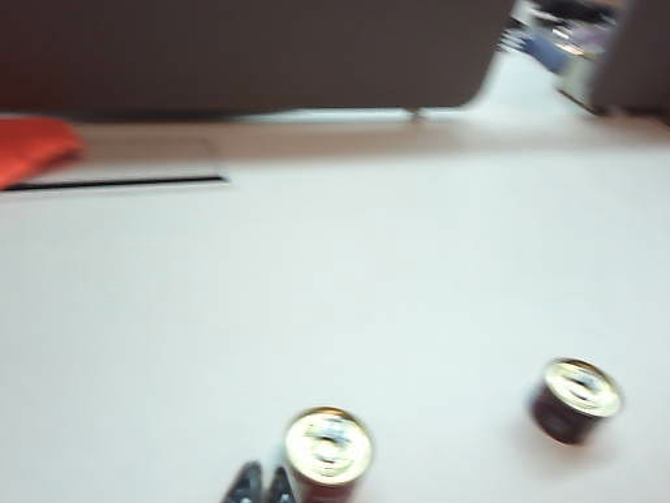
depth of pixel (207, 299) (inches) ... 19.8
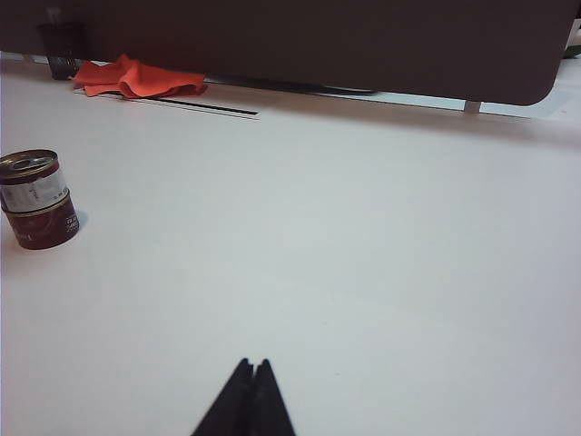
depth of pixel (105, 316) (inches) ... 11.9
